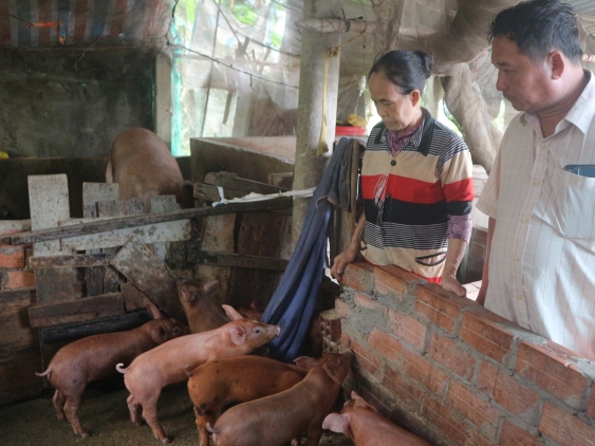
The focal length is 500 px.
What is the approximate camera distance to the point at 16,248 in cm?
370

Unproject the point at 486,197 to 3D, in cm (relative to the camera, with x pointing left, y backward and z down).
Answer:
(-87, -225, -12)

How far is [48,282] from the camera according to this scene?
12.3 ft

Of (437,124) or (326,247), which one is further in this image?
(326,247)

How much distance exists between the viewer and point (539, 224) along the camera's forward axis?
73.9 inches

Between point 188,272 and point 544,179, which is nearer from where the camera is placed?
point 544,179

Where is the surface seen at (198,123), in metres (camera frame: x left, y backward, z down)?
(1.75, -8.90, -1.77)

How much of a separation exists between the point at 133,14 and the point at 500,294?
6.11 metres

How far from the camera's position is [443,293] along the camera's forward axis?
2.36 m

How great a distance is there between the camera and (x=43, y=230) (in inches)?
143

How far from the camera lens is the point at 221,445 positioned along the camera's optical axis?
2560mm

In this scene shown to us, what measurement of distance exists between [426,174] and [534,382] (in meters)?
1.09

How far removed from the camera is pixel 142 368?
10.7 feet

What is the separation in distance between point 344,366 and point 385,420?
1.45ft

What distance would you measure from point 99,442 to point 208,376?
1.03 m

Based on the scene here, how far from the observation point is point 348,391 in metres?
3.11

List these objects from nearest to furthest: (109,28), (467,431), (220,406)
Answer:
(467,431), (220,406), (109,28)

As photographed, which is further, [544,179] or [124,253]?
[124,253]

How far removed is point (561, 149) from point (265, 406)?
6.20 ft

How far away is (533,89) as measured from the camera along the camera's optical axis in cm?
179

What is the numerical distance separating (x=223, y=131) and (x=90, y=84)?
2349 millimetres

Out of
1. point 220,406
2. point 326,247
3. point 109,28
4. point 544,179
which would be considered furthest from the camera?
point 109,28

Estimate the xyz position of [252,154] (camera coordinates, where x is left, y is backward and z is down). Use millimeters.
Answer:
(492, -5465, -744)
